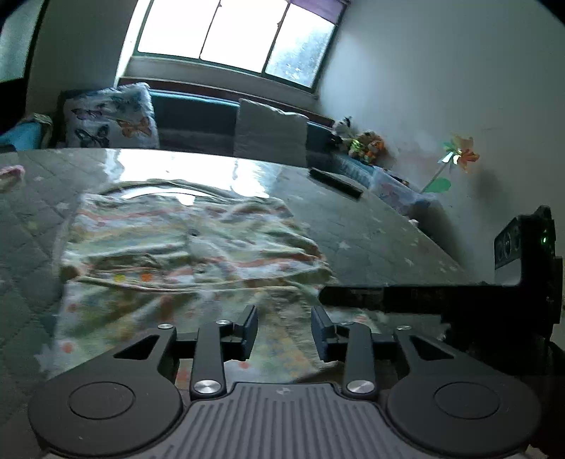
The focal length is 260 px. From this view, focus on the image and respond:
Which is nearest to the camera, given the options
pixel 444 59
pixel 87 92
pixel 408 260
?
pixel 408 260

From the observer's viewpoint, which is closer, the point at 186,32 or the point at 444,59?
the point at 444,59

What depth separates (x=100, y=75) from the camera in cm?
123.6

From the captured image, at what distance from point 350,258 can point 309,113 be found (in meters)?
2.52

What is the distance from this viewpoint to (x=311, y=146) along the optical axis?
2.20 metres

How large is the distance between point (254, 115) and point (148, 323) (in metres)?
1.95

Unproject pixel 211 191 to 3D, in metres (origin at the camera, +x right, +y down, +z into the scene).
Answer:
(-0.135, -0.103, 0.461)

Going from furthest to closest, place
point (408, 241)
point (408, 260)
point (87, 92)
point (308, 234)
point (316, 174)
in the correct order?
point (87, 92)
point (316, 174)
point (408, 241)
point (408, 260)
point (308, 234)

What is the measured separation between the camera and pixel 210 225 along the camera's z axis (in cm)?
36.2

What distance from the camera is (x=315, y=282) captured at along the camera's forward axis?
0.31 meters

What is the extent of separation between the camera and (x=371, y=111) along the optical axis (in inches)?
83.28

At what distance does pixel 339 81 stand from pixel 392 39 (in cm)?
82.2

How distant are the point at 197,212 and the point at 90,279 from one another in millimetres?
209

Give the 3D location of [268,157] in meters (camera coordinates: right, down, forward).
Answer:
(-0.125, -0.701, 1.946)

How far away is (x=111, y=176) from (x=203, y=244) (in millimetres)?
261

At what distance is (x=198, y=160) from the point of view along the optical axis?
1.912ft

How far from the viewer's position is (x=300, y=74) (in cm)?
262.2

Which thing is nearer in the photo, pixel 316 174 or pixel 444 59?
pixel 316 174

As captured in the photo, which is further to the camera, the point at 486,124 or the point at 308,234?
the point at 486,124

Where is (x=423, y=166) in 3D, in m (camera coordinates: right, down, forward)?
(1.053, -0.621, 1.724)

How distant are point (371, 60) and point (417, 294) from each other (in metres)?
2.78

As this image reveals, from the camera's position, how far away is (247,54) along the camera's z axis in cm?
225.2

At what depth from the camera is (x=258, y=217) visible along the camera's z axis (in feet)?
1.39
